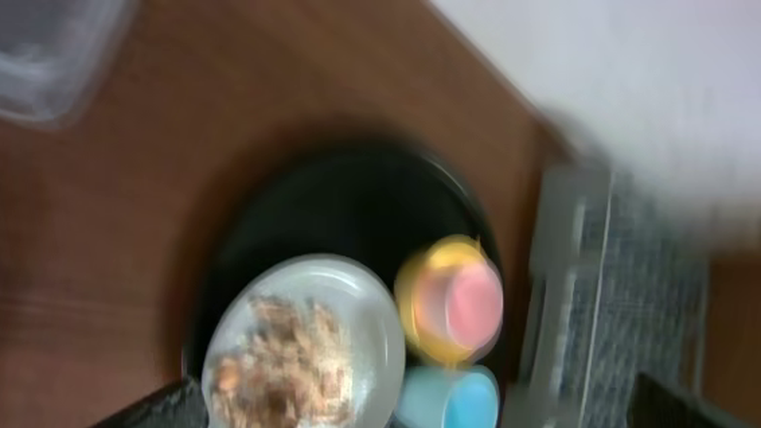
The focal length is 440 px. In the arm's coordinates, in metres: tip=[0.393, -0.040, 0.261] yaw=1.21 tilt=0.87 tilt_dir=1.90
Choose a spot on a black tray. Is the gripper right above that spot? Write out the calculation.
Black tray: at (363, 201)
Where the gripper would land: (148, 304)
Error right in the picture ≈ 0.176 m
Error up in the picture ≈ 0.090 m
Picture right, in the arm's axes = (cos(yaw), sin(yaw)) = (cos(1.21), sin(1.21)) = (0.353, 0.936)
Picture up, in the arm's axes = (-sin(yaw), cos(yaw)) = (-0.936, 0.353)
Move = error right · picture right + error up · picture up = 0.176 · (0.353, 0.936) + 0.090 · (-0.936, 0.353) = (-0.022, 0.197) m
New position = tip + move = (0.393, -0.040) + (-0.022, 0.197) = (0.371, 0.157) m
Distance to move = √((-0.022)² + 0.197²) = 0.198 m
Lined up (within 0.02 m)? 0.198 ≥ 0.02, so no
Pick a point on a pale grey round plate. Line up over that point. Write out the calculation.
Pale grey round plate: at (331, 280)
Where the gripper would land: (148, 304)
Error right in the picture ≈ 0.138 m
Error up in the picture ≈ 0.015 m
Picture right, in the arm's axes = (cos(yaw), sin(yaw)) = (cos(1.21), sin(1.21)) = (0.353, 0.936)
Picture up, in the arm's axes = (-sin(yaw), cos(yaw)) = (-0.936, 0.353)
Move = error right · picture right + error up · picture up = 0.138 · (0.353, 0.936) + 0.015 · (-0.936, 0.353) = (0.035, 0.134) m
New position = tip + move = (0.393, -0.040) + (0.035, 0.134) = (0.428, 0.094) m
Distance to move = √(0.035² + 0.134²) = 0.138 m
Lined up before moving (within 0.02 m)? 0.138 ≥ 0.02, so no
